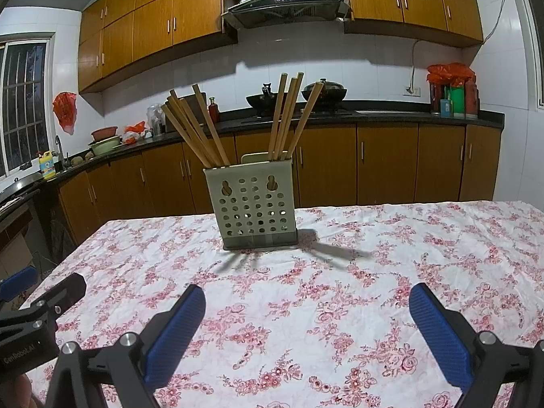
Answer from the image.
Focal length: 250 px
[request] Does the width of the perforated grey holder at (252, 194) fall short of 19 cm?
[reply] Yes
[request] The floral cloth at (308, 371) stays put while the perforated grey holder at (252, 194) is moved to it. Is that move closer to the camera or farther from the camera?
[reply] closer
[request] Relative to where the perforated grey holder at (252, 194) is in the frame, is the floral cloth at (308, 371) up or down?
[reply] down
